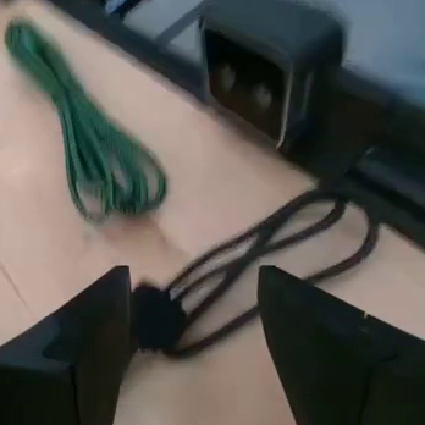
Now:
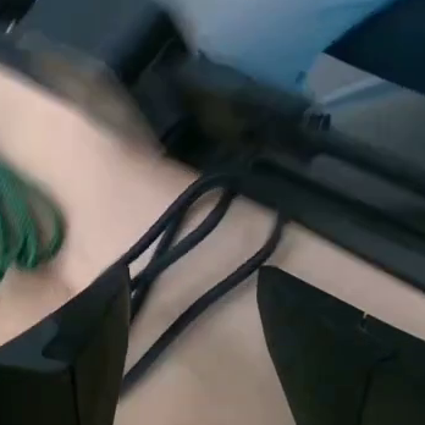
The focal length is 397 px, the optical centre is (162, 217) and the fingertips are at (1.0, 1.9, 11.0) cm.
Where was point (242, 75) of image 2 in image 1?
[385, 90]
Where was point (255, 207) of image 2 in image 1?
[354, 208]
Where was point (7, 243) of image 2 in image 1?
[116, 188]
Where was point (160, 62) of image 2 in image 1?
[316, 66]
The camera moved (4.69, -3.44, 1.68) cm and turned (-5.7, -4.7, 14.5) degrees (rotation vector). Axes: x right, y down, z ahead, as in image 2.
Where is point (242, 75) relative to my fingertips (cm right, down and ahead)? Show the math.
Same point in image 1: (385, 90)
Lens distortion: small
Without the rotation = (385, 90) rotated by (5.7, 4.7, -14.5) degrees = (393, -25)
Disparity in x = 393 - 242 = 151 px
Pixels from centre = 393 - 162 = 231 px
Depth = (focal length * move right - pixels from centre * move ahead) / disparity = (397 * 4.69 - 231 * 1.68) / 151 = (1861.93 - 388.08) / 151 = 1473.85 / 151 = 9.8 cm
Right of the camera = (x - centre x) * depth / focal length = (242 - 162) * 9.8 / 397 = 2.0 cm
Down from the camera = (y - centre y) * depth / focal length = (75 - 217) * 9.8 / 397 = -3.5 cm
From the fingertips = (right, down, depth) - fingertips = (2.0, -3.5, 9.8) - (1.0, 1.9, 11.0) = (1.0, -5.4, -1.2) cm
Is that point where the fingertips would close? no
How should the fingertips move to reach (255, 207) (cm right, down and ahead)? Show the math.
Same point in image 1: (354, 208)
Lens distortion: small
Without the rotation = (354, 208) rotated by (5.7, 4.7, -14.5) degrees = (384, 112)
Disparity in x = 384 - 255 = 129 px
Pixels from centre = 384 - 162 = 222 px
Depth = (focal length * move right - pixels from centre * move ahead) / disparity = (397 * 4.69 - 222 * 1.68) / 129 = (1861.93 - 372.96) / 129 = 1488.97 / 129 = 11.5 cm
Right of the camera = (x - centre x) * depth / focal length = (255 - 162) * 11.5 / 397 = 2.7 cm
Down from the camera = (y - centre y) * depth / focal length = (207 - 217) * 11.5 / 397 = -0.3 cm
From the fingertips = (right, down, depth) - fingertips = (2.7, -0.3, 11.5) - (1.0, 1.9, 11.0) = (1.7, -2.2, 0.5) cm
Is that point where the fingertips would close? no
